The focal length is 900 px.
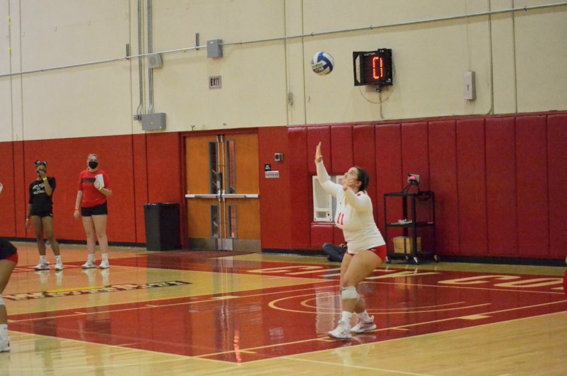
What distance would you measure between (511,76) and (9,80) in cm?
1626

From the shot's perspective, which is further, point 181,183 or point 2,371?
point 181,183

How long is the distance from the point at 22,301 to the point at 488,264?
8806mm

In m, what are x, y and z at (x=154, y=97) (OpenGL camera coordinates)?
(-3.36, 2.35, -23.44)

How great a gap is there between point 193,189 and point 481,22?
28.9 ft

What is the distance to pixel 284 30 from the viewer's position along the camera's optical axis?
67.8 feet

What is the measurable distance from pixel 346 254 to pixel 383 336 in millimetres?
1023

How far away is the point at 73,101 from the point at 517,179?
44.2ft

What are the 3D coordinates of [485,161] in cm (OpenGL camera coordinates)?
(392, 51, -1755)

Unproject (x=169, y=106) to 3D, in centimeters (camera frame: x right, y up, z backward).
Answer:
(-292, 208, -2309)

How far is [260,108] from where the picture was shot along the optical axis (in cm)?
2114

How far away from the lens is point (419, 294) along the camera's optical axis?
13.3 metres

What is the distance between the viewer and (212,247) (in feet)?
73.9

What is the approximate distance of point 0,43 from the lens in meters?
27.6

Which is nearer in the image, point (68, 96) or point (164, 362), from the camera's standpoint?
point (164, 362)

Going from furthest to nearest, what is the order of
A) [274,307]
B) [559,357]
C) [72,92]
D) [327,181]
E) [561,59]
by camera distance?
1. [72,92]
2. [561,59]
3. [274,307]
4. [327,181]
5. [559,357]

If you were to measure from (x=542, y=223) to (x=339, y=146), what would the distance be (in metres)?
4.78

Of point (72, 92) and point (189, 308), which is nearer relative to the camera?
point (189, 308)

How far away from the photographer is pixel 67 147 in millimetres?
25672

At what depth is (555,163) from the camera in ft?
54.7

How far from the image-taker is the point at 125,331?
1068cm

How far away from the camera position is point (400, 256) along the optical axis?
18.3 m

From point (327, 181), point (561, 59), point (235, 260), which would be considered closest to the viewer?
point (327, 181)
